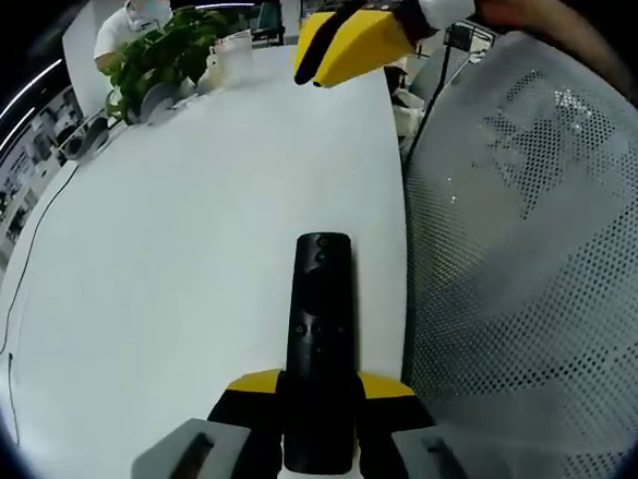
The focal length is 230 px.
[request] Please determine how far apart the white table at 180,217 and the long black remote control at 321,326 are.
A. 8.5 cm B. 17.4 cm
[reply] B
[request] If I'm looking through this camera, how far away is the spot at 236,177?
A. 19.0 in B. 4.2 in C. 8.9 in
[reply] C
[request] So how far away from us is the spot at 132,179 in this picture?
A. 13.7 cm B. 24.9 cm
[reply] B
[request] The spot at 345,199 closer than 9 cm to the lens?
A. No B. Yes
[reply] A
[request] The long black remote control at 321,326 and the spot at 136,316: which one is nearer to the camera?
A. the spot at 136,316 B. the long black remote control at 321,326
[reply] B
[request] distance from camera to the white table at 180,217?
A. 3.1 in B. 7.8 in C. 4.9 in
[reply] B
